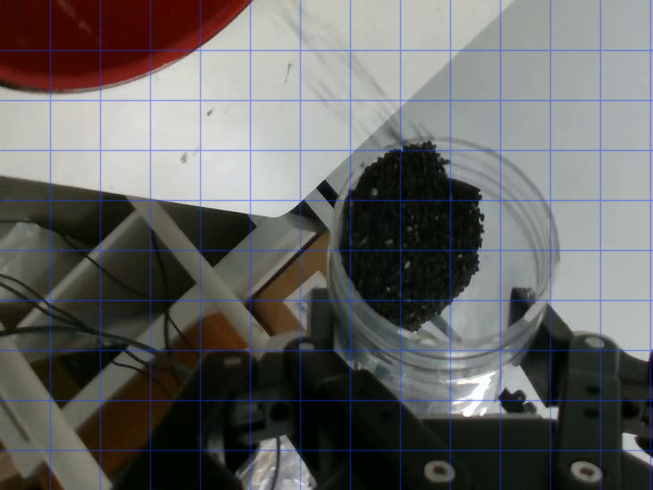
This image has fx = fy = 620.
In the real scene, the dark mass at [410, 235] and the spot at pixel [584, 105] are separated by 79 cm, point to point.
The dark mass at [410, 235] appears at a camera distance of 19 cm.
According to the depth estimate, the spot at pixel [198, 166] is 49 cm from the camera.
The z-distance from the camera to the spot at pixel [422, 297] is 19 cm.
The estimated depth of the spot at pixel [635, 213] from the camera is 88 cm.
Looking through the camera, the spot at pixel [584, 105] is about 88 cm away.
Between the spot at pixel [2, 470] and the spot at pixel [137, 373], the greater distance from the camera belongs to the spot at pixel [2, 470].
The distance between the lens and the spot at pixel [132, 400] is 119 cm.
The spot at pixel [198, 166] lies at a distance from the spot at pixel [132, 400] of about 84 cm.
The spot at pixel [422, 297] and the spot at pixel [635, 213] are 81 cm apart.
